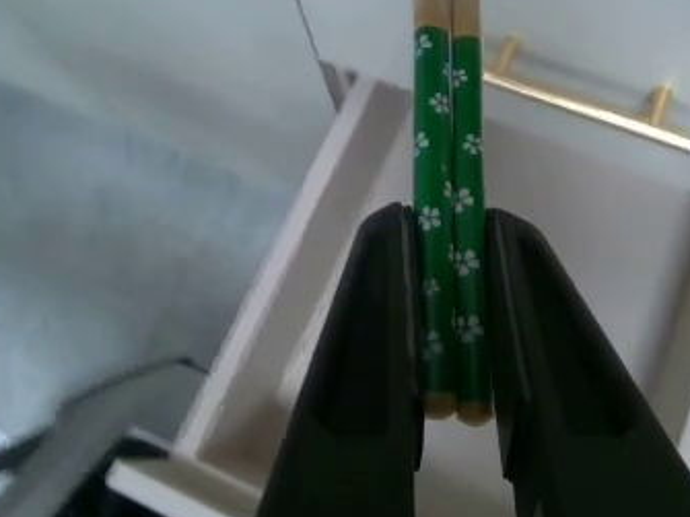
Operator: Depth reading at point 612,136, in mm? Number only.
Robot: 427
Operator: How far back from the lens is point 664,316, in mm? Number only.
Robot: 586
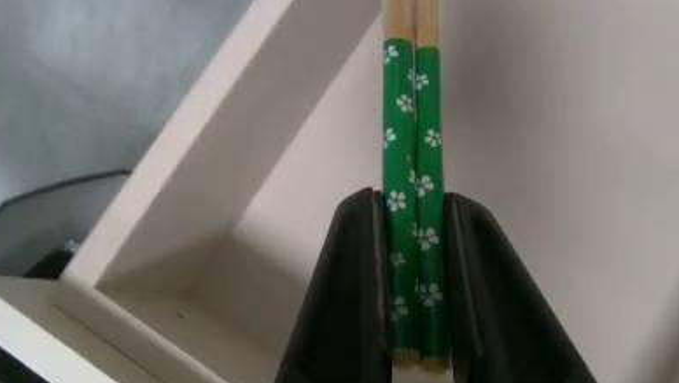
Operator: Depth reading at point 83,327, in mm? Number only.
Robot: 276
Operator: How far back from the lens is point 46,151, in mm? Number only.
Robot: 862
